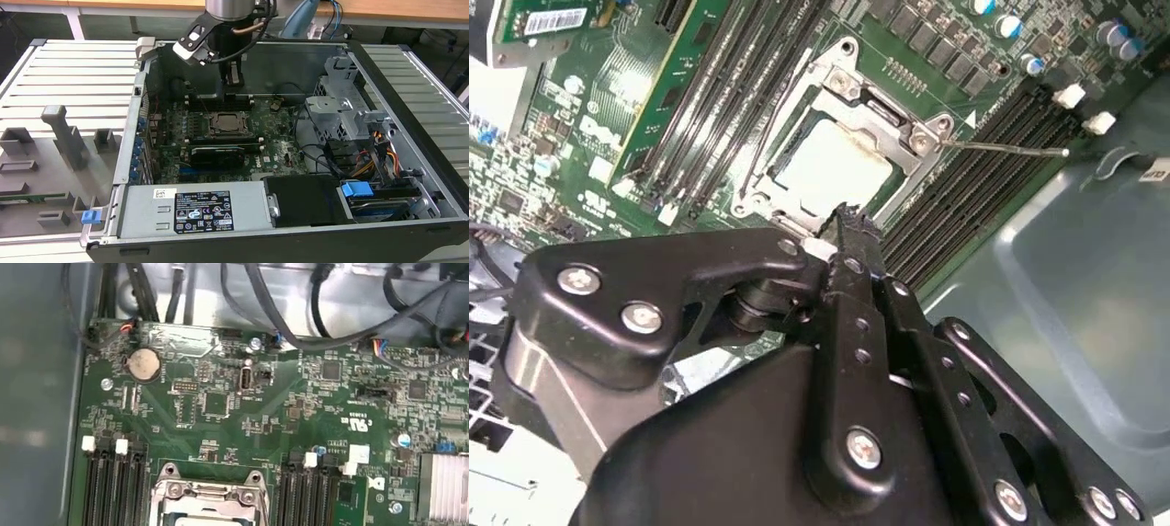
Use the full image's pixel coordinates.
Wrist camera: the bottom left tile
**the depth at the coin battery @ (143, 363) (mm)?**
The camera is 227 mm from the coin battery @ (143, 363).

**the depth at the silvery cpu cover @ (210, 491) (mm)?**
The camera is 224 mm from the silvery cpu cover @ (210, 491).

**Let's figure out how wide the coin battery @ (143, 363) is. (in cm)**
I'd estimate 2.1 cm.

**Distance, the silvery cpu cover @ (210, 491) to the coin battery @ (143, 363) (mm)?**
I get 92 mm.

